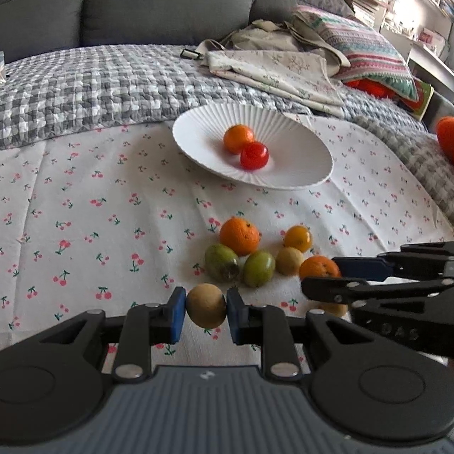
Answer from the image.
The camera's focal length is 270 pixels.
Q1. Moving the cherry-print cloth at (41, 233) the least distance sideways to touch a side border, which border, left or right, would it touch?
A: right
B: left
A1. B

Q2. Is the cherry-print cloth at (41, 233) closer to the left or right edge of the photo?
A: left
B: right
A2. A

